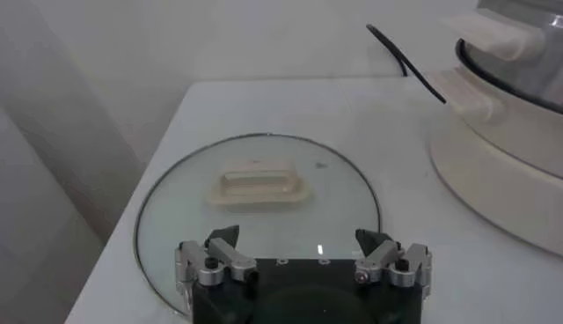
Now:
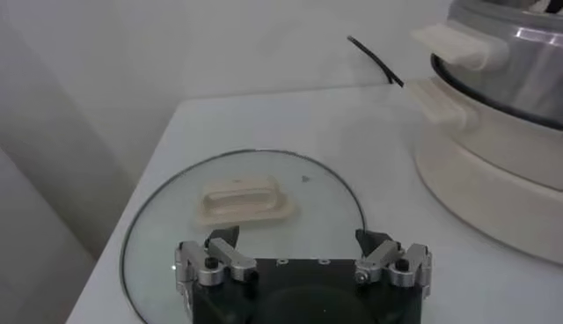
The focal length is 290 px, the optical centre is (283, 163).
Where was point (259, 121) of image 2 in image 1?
[273, 107]
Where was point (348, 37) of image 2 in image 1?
[368, 25]
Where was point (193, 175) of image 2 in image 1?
[206, 156]
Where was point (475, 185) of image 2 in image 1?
[494, 178]
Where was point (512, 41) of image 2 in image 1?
[548, 30]
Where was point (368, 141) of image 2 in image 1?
[382, 131]
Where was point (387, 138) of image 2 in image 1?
[402, 130]
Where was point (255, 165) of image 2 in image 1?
[269, 150]
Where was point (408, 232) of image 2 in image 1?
[422, 223]
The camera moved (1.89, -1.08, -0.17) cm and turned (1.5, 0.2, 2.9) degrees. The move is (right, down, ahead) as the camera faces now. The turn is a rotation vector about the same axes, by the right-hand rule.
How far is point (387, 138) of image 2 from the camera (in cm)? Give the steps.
In image 1: (402, 130)
Lens distortion: small
Corrected for the turn = (402, 130) rotated by (-1.5, -0.2, -2.9) degrees = (399, 132)
Disparity in x = 399 − 387 = 12 px
Pixels from centre = 399 − 283 = 116 px
Depth = (focal length × move right − pixels from centre × move ahead) ÷ disparity = (290 × 1.89 − 116 × (-0.17)) ÷ 12 = (548.1 − (-19.72)) ÷ 12 = 567.82 ÷ 12 = 47.3 cm
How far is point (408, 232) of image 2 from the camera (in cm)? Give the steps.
In image 1: (422, 223)
Lens distortion: small
Corrected for the turn = (422, 223) rotated by (-1.5, -0.2, -2.9) degrees = (425, 224)
Disparity in x = 425 − 408 = 17 px
Pixels from centre = 425 − 283 = 142 px
Depth = (focal length × move right − pixels from centre × move ahead) ÷ disparity = (290 × 1.89 − 142 × (-0.17)) ÷ 17 = (548.1 − (-24.14)) ÷ 17 = 572.24 ÷ 17 = 33.7 cm
